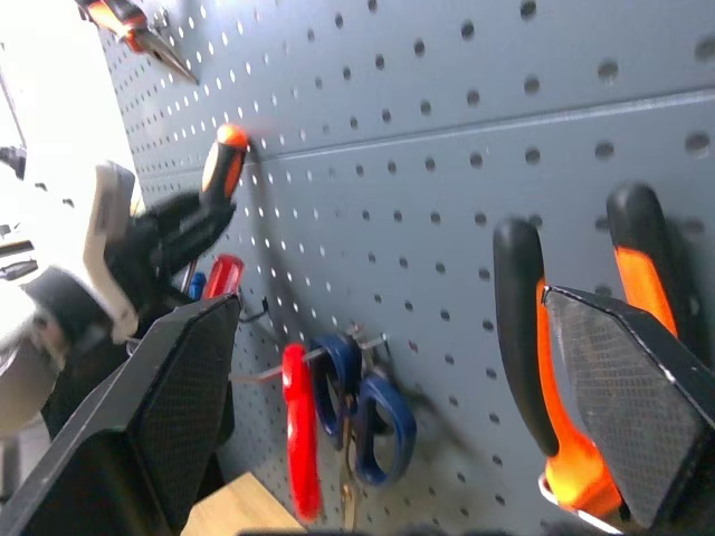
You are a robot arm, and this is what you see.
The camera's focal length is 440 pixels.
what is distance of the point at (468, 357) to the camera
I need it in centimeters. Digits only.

21.4

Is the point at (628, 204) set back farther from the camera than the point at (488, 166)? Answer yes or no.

No

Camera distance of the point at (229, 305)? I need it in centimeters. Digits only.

9.8

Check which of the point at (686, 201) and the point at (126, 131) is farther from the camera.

point at (126, 131)

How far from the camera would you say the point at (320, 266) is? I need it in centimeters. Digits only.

29.3

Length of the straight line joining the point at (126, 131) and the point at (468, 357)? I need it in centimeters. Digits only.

52.0

